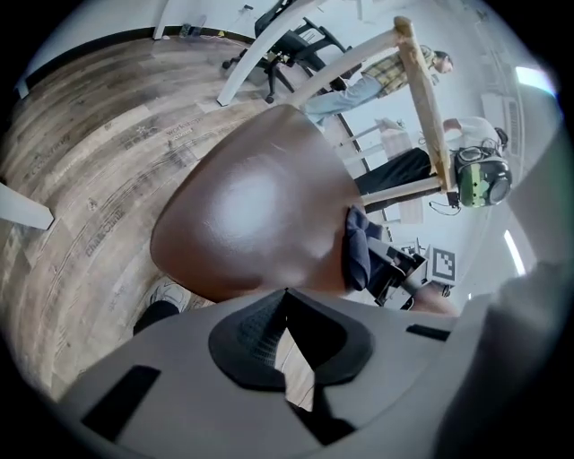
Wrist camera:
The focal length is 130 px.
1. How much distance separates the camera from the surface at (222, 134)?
Roughly 52.5 centimetres from the viewpoint.
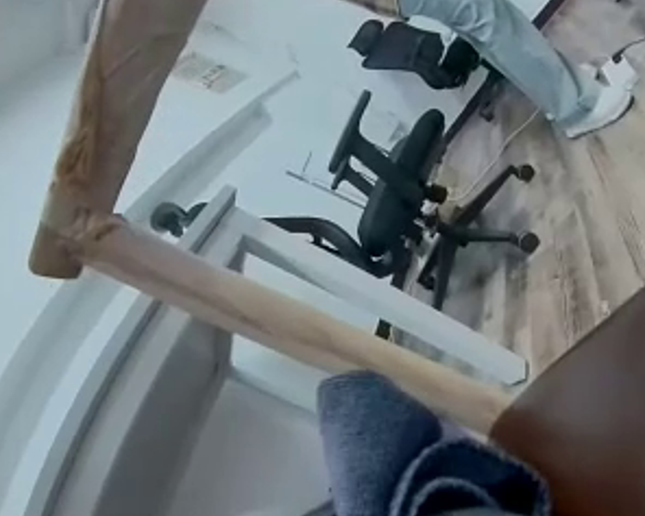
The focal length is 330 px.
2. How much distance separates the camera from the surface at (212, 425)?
Roughly 118.8 centimetres from the viewpoint.
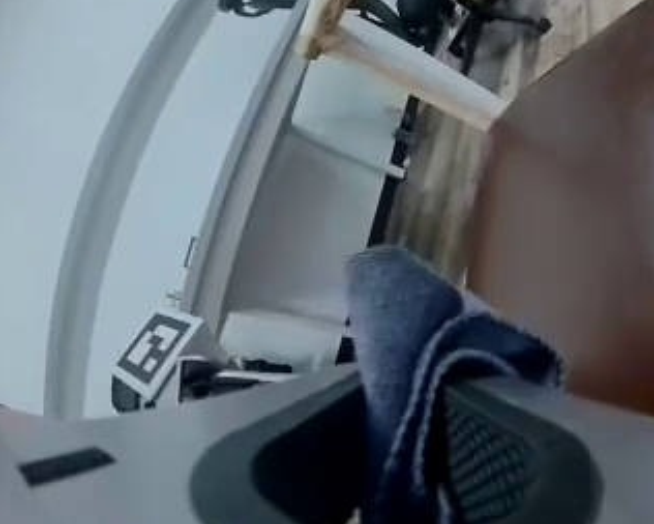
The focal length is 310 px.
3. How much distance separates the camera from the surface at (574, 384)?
Roughly 17.0 centimetres from the viewpoint.
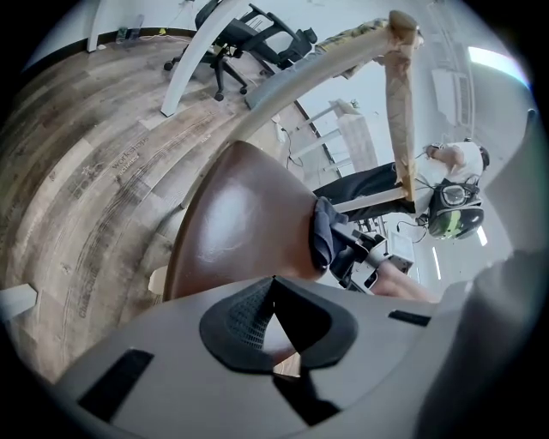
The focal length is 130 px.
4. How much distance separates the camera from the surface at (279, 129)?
Roughly 115.8 centimetres from the viewpoint.
